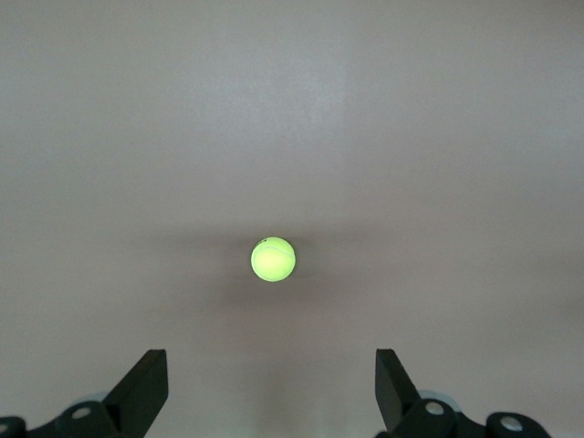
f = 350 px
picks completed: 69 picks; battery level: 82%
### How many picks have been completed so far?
69 picks

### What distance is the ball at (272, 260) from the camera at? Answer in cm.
The ball at (272, 260) appears at a camera distance of 50.4 cm.

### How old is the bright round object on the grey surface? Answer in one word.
Unknown

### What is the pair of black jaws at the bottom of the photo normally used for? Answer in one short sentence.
They are used to grasp and hold objects.

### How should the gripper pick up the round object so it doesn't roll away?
Center it, then close gently

